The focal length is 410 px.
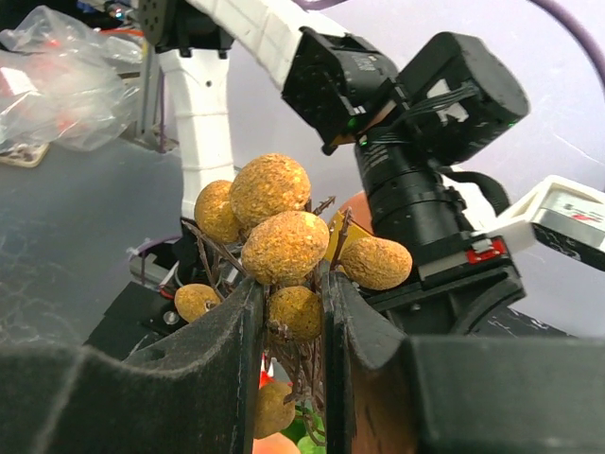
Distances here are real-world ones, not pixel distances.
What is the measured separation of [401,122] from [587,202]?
0.399ft

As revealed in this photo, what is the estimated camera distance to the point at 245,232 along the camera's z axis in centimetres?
14.7

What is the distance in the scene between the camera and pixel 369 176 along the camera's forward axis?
0.29m

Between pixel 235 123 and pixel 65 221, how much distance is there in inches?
13.74

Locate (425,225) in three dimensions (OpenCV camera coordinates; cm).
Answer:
(7.7, -0.1, 25.2)

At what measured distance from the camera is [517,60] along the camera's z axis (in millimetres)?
608

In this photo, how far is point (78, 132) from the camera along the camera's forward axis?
0.73 meters

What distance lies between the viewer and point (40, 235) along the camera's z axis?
589mm

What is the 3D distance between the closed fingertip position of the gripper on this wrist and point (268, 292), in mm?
20

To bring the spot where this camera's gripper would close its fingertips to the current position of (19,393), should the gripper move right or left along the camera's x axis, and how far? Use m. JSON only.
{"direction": "left", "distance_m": 0.019}

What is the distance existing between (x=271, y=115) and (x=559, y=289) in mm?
669

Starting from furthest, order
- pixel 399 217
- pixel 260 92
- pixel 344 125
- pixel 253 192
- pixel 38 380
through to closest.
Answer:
pixel 260 92 → pixel 344 125 → pixel 399 217 → pixel 253 192 → pixel 38 380

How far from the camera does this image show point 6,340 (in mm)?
470

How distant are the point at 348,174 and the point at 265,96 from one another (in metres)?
0.21

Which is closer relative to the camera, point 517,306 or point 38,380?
point 38,380

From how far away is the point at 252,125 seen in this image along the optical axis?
79.8 cm

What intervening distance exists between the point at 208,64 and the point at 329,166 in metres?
0.38

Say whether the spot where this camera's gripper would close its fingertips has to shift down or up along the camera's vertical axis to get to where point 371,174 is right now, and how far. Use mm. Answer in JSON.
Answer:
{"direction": "up", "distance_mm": 55}

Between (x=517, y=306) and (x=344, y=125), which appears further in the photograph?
(x=517, y=306)

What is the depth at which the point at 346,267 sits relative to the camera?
138 mm

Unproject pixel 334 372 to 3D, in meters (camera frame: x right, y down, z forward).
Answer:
(0.007, 0.034, 0.094)

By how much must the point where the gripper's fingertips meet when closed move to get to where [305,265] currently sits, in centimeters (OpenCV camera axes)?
(0.3, -0.7, -2.9)

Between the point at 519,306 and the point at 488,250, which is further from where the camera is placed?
the point at 519,306

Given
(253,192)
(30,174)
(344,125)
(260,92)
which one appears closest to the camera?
(253,192)

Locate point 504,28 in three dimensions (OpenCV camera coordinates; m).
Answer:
(0.298, -0.292, 0.592)

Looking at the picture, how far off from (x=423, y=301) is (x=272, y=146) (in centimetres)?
61.9

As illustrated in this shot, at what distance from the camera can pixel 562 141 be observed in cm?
65.2
